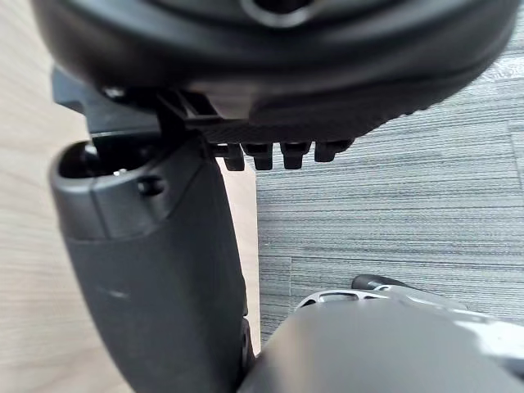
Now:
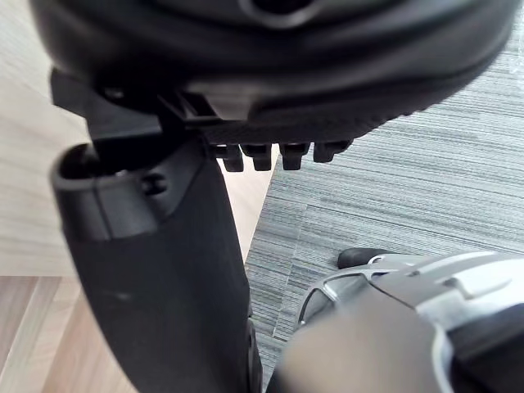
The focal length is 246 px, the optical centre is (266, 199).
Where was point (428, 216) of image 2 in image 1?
[412, 246]
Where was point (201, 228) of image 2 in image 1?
on the gripper
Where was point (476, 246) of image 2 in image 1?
[469, 268]
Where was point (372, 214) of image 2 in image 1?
[357, 255]
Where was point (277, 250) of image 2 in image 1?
[272, 311]
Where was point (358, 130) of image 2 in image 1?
on the gripper
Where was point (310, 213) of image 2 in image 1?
[296, 265]
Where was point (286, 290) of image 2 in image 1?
hidden
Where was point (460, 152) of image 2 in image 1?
[428, 172]
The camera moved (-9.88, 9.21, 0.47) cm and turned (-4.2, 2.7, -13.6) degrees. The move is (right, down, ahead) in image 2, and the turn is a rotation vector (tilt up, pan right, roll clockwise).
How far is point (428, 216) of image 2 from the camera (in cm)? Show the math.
Same point in image 1: (412, 246)
Lens distortion: small
Corrected for the turn = (412, 246) rotated by (4.2, -2.7, 13.6) degrees = (382, 257)
Shift in x = 382 - 428 = -46 px
Pixels from centre = 382 - 266 = 116 px
Depth = (focal length * move right - pixels from centre * move ahead) / shift = (246 * (-9.88) - 116 * 0.47) / (-46) = (-2430.48 - 54.52) / (-46) = -2485 / (-46) = 54.0 cm
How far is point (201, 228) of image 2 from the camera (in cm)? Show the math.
Same point in image 1: it moves with the camera, so can't triangulate
Estimated depth: about 6.1 cm
